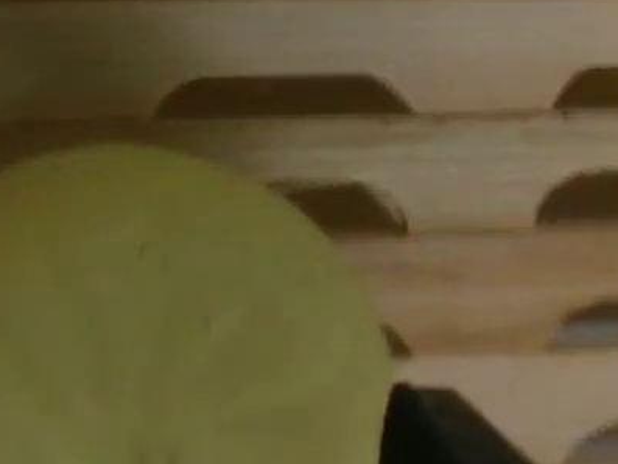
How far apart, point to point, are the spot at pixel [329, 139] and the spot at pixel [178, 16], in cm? 2.3 cm
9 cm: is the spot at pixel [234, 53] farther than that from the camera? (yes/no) Yes
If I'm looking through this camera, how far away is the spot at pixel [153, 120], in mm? 160 mm
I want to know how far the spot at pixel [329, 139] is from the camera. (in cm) 16.8 cm
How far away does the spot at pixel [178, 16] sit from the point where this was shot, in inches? 6.3 in
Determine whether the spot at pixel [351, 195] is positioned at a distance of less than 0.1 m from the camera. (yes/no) No
